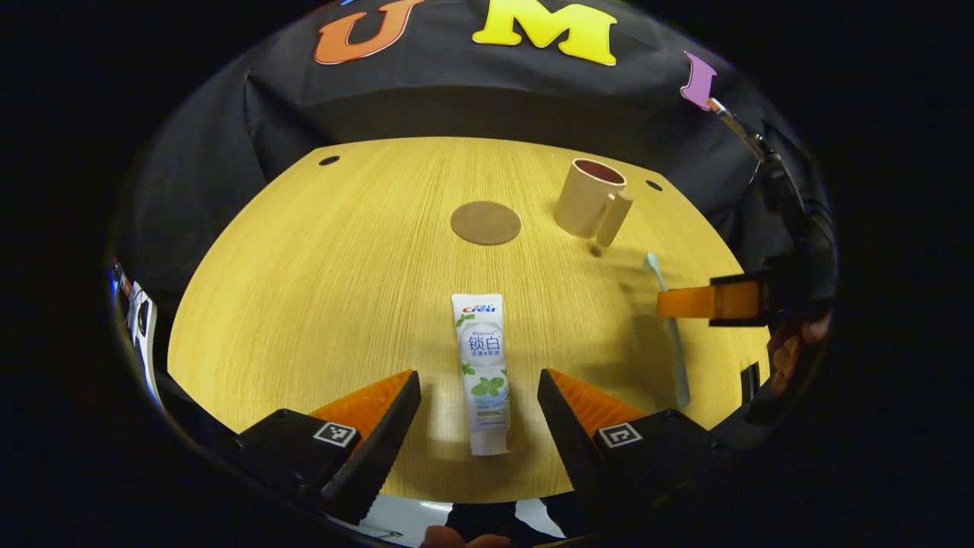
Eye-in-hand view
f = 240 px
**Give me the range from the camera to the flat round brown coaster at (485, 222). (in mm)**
approx. 309 mm

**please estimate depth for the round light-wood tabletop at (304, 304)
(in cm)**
approx. 20.9 cm

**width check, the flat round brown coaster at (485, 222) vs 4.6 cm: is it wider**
yep

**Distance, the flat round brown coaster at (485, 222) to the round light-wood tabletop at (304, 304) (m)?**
approx. 0.248 m

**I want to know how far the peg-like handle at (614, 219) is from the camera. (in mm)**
approx. 236 mm

